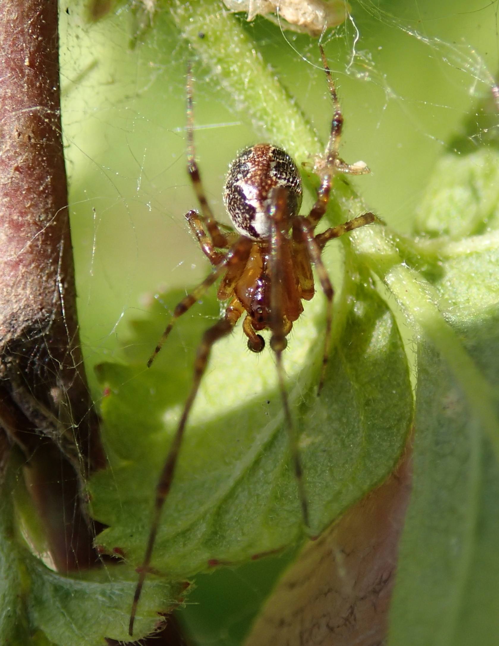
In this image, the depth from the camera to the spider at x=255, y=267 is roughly 3.2 cm.
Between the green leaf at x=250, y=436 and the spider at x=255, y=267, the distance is 0.8 cm.
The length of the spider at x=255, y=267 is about 2.0 cm.
